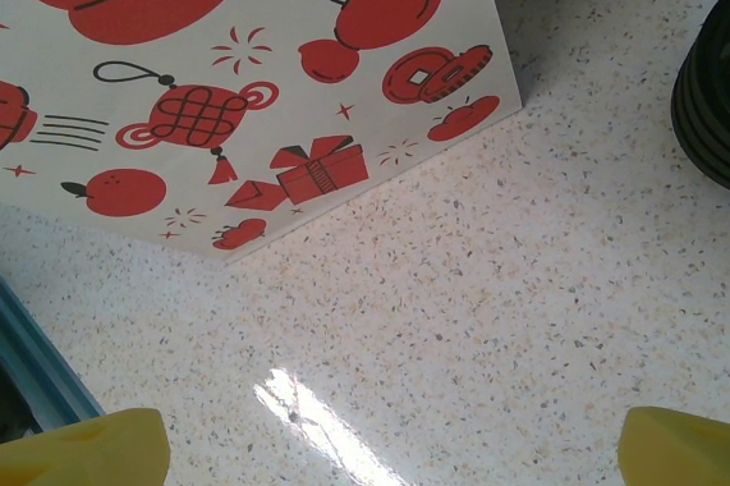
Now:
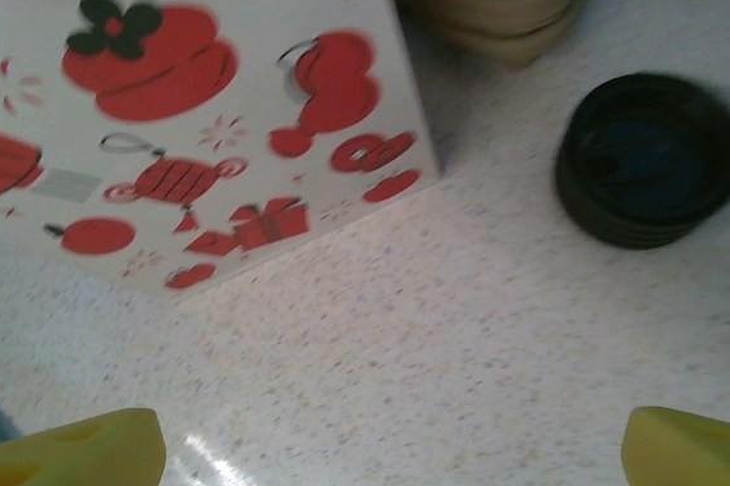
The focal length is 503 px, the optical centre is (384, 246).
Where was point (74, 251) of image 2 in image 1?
[104, 213]
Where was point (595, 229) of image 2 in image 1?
out of view
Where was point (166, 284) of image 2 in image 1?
[215, 244]
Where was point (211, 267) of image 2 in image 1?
[260, 225]
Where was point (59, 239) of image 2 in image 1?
[83, 200]
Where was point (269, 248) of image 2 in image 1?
[320, 204]
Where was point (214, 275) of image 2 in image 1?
[264, 234]
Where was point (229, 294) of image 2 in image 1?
[280, 255]
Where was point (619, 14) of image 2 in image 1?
out of view
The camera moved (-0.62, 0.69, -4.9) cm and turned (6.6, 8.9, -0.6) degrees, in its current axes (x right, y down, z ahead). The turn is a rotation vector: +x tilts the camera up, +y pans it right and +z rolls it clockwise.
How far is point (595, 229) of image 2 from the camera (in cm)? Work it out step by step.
In image 1: out of view, so can't triangulate
Depth by eye ~ 27.9 cm
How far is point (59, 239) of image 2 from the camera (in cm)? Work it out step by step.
In image 1: (83, 200)
Lens distortion: small
With the camera's turn undone = (83, 200) rotated by (-6.6, -8.9, 0.6) degrees = (-33, 252)
Shift in x = -33 - 59 = -92 px
Pixels from centre = -33 - 384 = -417 px
Depth = (focal length * move right - pixels from centre * move ahead) / shift = (503 * (-0.62) - (-417) * (-4.9)) / (-92) = (-311.86 - 2043.3) / (-92) = -2355.16 / (-92) = 25.6 cm
